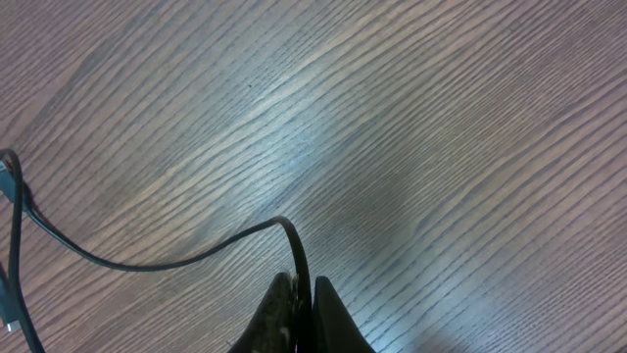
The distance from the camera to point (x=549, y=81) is 26 cm.
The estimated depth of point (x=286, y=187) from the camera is 27 cm.
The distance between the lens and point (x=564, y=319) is 27 cm.
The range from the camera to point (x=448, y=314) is 27 cm.
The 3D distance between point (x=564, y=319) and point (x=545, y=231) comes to 8 cm.
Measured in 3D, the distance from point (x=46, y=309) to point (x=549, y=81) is 48 cm.
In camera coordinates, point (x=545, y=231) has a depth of 27 cm.
